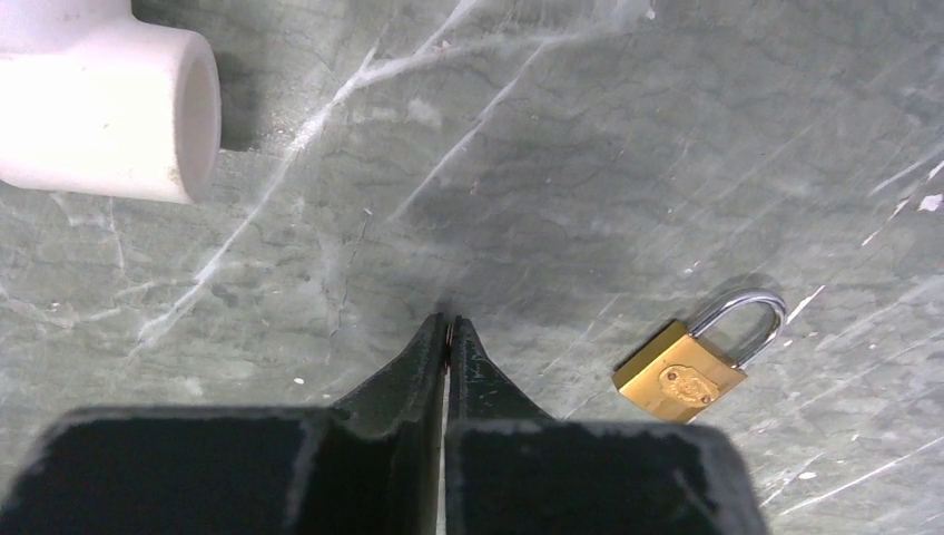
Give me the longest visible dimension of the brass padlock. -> close to 5.8 cm
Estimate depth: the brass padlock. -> It's roughly 16.1 cm from the lens.
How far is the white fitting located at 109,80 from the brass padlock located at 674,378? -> Close to 16.6 cm.
